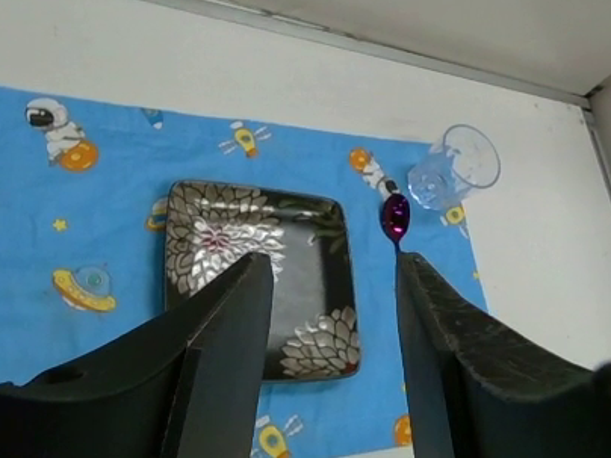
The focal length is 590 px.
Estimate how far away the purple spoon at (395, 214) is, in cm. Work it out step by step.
True size: about 6.4 cm
Edge pixels: (395, 194), (395, 248)
Size in the image = 248 - 194 = 54 px
Distance = focal length * true size / size in the image = 590 * 6.4 / 54 = 69.9 cm
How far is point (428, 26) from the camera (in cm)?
82.9
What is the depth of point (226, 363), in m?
0.10
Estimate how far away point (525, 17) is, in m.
0.84
